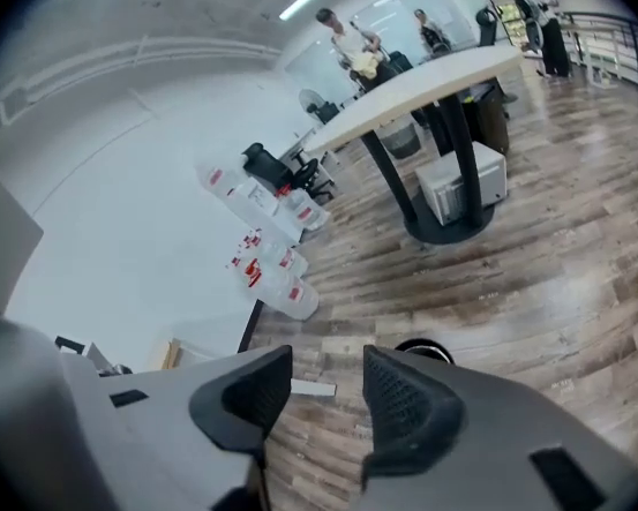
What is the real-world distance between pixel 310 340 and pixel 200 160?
6.531ft

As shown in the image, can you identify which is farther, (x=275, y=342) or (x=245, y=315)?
(x=245, y=315)

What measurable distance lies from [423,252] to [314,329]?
86.7 centimetres

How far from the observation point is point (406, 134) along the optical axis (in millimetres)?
1535

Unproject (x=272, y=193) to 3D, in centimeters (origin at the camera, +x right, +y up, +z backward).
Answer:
(-61.9, 83.6, -227.5)

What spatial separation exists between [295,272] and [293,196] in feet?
2.775

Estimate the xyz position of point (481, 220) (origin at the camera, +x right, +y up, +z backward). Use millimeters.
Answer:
(885, 201, -748)

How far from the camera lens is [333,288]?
126.6cm

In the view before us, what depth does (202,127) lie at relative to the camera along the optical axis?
5.882ft

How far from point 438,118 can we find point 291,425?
6.835 feet

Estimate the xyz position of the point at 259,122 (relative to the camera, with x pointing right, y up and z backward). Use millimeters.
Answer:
(-1059, 2330, -2637)

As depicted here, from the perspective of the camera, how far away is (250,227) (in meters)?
1.980

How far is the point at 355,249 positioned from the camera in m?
1.363

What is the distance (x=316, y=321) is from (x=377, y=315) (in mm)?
459

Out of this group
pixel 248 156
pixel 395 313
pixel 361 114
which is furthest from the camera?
pixel 248 156

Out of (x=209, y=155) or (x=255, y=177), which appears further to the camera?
(x=255, y=177)

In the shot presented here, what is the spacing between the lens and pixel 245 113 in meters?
2.445

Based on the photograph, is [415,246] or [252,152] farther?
[252,152]

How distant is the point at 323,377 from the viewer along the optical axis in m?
0.879

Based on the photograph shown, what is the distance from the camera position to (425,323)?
28.16 inches

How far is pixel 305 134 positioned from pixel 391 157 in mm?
1409

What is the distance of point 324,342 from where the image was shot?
103.4 centimetres

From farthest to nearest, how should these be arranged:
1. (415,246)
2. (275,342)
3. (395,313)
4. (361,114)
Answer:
(275,342) → (415,246) → (395,313) → (361,114)
